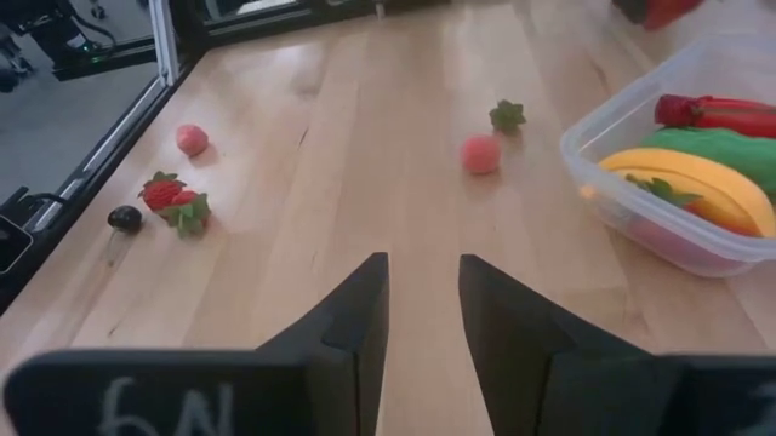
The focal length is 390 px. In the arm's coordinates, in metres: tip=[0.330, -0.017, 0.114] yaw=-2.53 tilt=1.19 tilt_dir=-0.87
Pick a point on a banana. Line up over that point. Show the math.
Banana: pixel (734, 205)
Going straight down, the gripper lands at: (458, 432)
Offset right in the picture ≈ 0.163 m
Offset up in the picture ≈ 0.090 m
Picture right, in the arm's axes = (cos(yaw), sin(yaw)) = (cos(-2.53), sin(-2.53)) = (-0.819, -0.574)
Picture up, in the arm's axes = (-sin(yaw), cos(yaw)) = (0.574, -0.819)
Move = offset right × picture right + offset up × picture up = 0.163 × (-0.819, -0.574) + 0.090 × (0.574, -0.819) = (-0.082, -0.167) m
New position = tip + move = (0.330, -0.017) + (-0.082, -0.167) = (0.248, -0.184) m
Distance to move = √((-0.082)² + (-0.167)²) = 0.186 m
Lined up to begin with (within 0.02 m)? 0.186 ≥ 0.02, so no
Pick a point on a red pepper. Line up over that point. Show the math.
Red pepper: pixel (707, 113)
Going straight down, the gripper lands at: (458, 432)
Offset right in the picture ≈ 0.190 m
Offset up in the picture ≈ 0.166 m
Picture right, in the arm's axes = (cos(yaw), sin(yaw)) = (cos(-2.53), sin(-2.53)) = (-0.819, -0.574)
Picture up, in the arm's axes = (-sin(yaw), cos(yaw)) = (0.574, -0.819)
Move = offset right × picture right + offset up × picture up = 0.190 × (-0.819, -0.574) + 0.166 × (0.574, -0.819) = (-0.060, -0.245) m
New position = tip + move = (0.330, -0.017) + (-0.060, -0.245) = (0.270, -0.262) m
Distance to move = √((-0.060)² + (-0.245)²) = 0.252 m
Lined up to begin with (within 0.02 m)? 0.252 ≥ 0.02, so no
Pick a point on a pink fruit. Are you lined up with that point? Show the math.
Pink fruit: pixel (480, 150)
Going straight down, the gripper lands at: (458, 432)
Offset right in the picture ≈ 0.044 m
Offset up in the picture ≈ 0.184 m
Picture right, in the arm's axes = (cos(yaw), sin(yaw)) = (cos(-2.53), sin(-2.53)) = (-0.819, -0.574)
Picture up, in the arm's axes = (-sin(yaw), cos(yaw)) = (0.574, -0.819)
Move = offset right × picture right + offset up × picture up = 0.044 × (-0.819, -0.574) + 0.184 × (0.574, -0.819) = (0.070, -0.176) m
New position = tip + move = (0.330, -0.017) + (0.070, -0.176) = (0.400, -0.193) m
Distance to move = √(0.070² + (-0.176)²) = 0.189 m
Lined up (within 0.02 m)? 0.189 ≥ 0.02, so no
